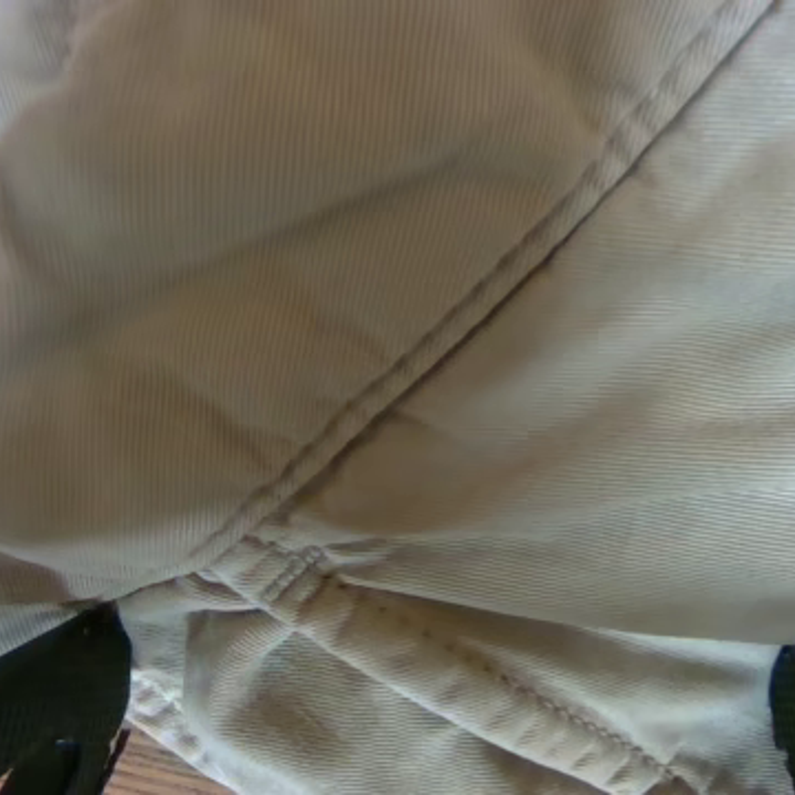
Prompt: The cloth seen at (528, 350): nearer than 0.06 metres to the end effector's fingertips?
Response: yep

